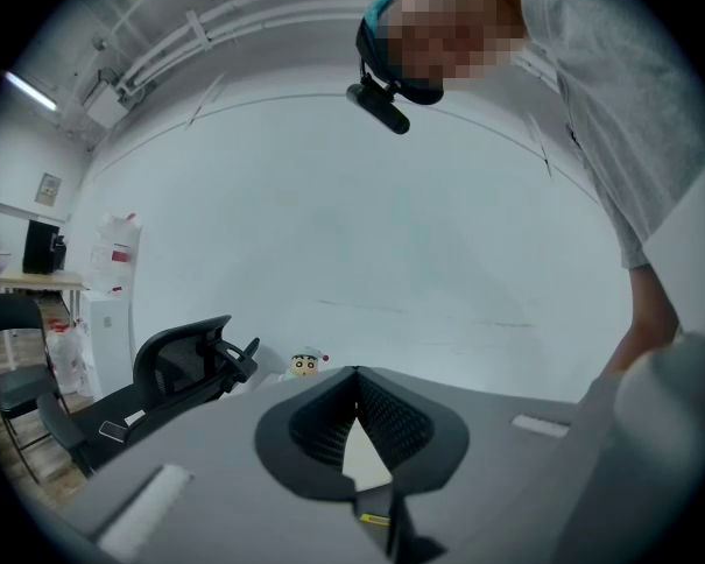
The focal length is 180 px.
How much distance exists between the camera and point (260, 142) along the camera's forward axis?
65.7cm

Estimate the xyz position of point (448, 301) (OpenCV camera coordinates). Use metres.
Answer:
(0.377, 0.077, 0.641)

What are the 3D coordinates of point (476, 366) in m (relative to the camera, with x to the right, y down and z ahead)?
(0.535, 0.371, 0.629)

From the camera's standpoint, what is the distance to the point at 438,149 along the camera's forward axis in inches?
25.46

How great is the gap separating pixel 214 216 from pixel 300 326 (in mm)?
640

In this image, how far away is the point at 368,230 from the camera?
0.646 metres

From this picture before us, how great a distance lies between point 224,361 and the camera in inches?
14.02

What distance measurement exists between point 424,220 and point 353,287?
386mm

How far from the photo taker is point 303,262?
2.125 feet

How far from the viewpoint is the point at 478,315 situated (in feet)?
2.100

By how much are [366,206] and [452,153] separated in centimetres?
52.3

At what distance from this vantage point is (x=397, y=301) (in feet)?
2.101

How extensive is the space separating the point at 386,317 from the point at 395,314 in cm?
3.7

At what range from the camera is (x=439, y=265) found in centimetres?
64.3

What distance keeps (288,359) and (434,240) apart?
0.740 metres

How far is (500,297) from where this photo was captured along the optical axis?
64.2 centimetres

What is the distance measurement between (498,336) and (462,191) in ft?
2.184

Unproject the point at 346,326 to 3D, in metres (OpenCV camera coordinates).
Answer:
(-0.022, 0.167, 0.640)
